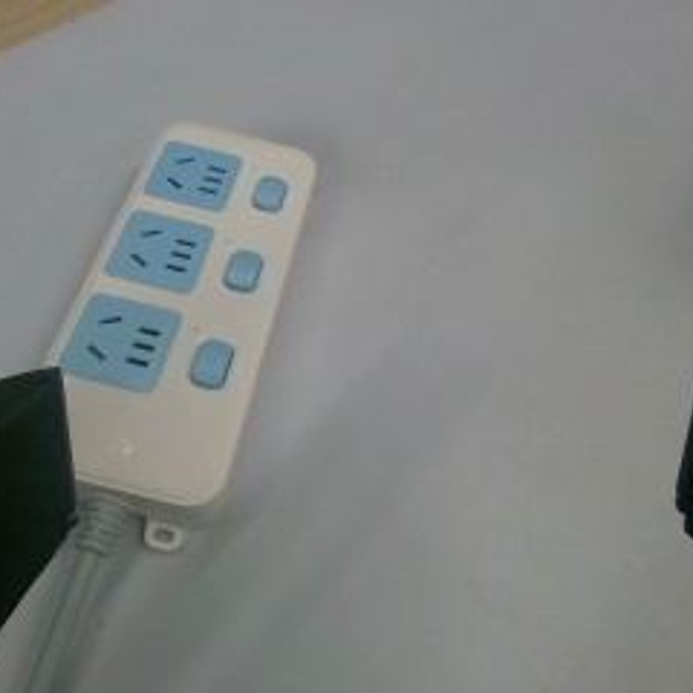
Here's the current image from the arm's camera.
the power strip width across	7.0 cm.
sensor-to-power strip distance	22.0 cm.
